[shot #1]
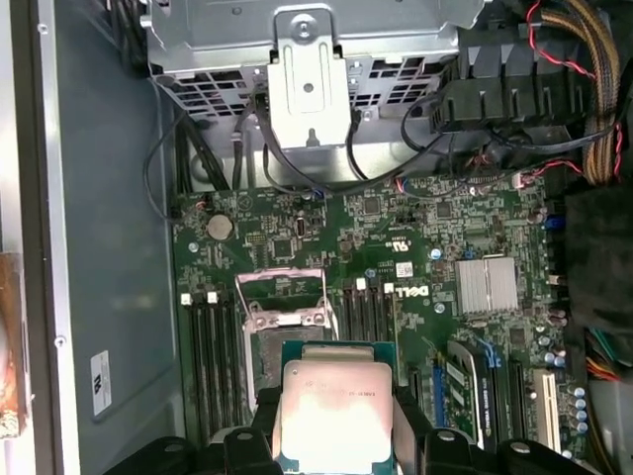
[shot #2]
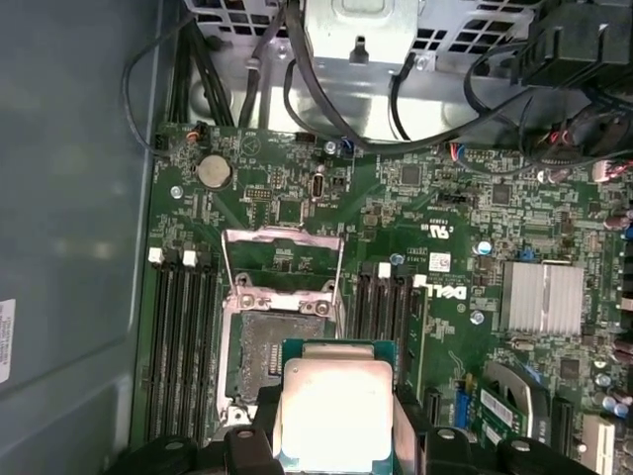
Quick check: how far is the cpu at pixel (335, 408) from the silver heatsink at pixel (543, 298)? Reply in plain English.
It's about 158 mm.

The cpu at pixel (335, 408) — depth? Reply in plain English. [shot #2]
Depth: 148 mm.

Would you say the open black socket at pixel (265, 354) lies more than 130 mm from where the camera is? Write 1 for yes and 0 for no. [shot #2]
1

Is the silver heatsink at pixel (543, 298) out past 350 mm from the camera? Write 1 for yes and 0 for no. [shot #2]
0

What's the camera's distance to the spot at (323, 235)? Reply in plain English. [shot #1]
Depth: 318 mm.

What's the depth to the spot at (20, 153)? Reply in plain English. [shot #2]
The depth is 136 mm.

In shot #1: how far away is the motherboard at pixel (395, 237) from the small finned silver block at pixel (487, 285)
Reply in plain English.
81 mm or so.

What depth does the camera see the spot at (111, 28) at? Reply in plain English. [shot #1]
About 239 mm from the camera.

